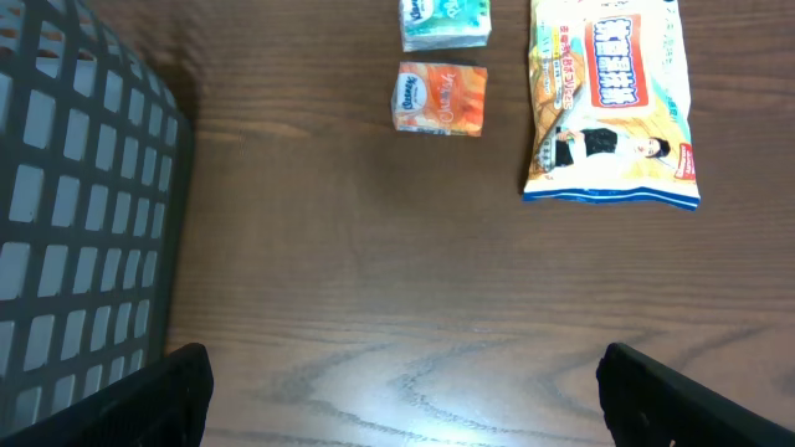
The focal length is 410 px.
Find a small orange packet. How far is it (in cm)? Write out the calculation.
Location: (442, 96)
Endpoints: (393, 94), (483, 102)
Span in the image = √((483 - 393)² + (102 - 94)²) = 90 px
True span ≈ 7.3 cm
Distance = focal length × true span / span in the image = 410 × 7.3 / 90 = 33.3 cm
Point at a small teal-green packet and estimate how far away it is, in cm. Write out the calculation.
Location: (444, 22)
Endpoints: (401, 26), (491, 26)
Span in the image = 491 - 401 = 90 px
True span ≈ 7.4 cm
Distance = focal length × true span / span in the image = 410 × 7.4 / 90 = 33.7 cm
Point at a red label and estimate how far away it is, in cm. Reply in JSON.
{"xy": [610, 101], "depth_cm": 30.9}
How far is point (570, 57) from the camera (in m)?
0.323
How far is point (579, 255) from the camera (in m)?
0.334
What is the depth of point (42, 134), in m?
0.192
